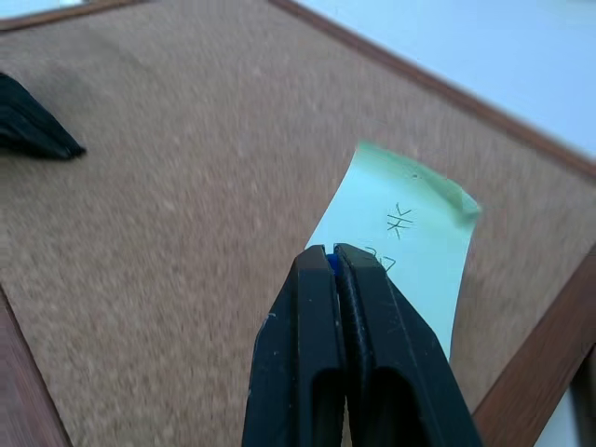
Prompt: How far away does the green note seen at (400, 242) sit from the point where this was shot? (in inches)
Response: ~5.2 inches

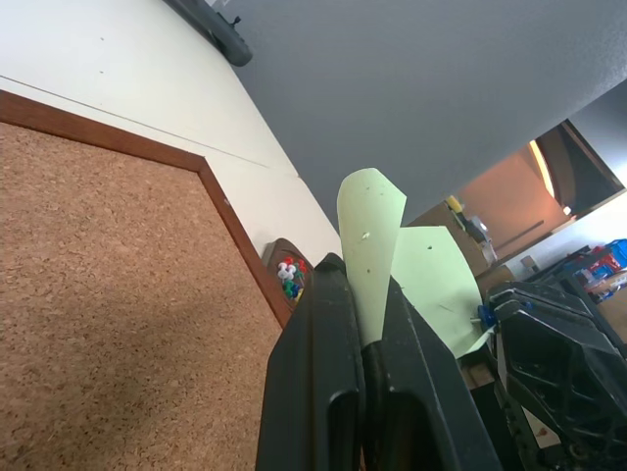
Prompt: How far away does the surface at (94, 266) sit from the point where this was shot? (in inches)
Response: ~6.1 inches

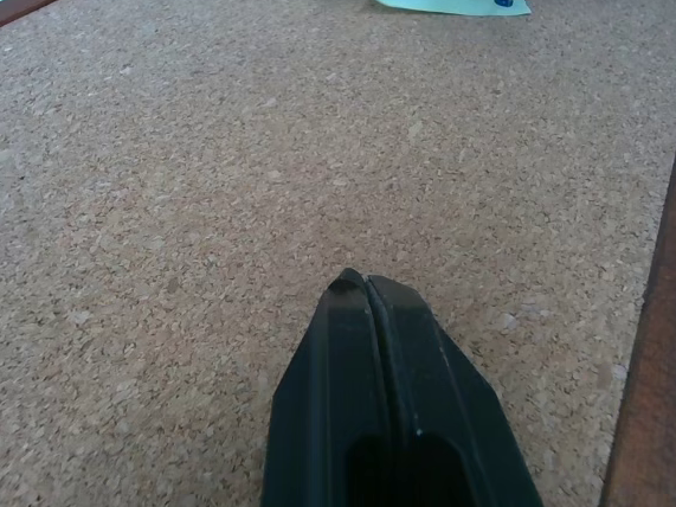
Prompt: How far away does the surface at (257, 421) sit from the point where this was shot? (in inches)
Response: ~3.6 inches

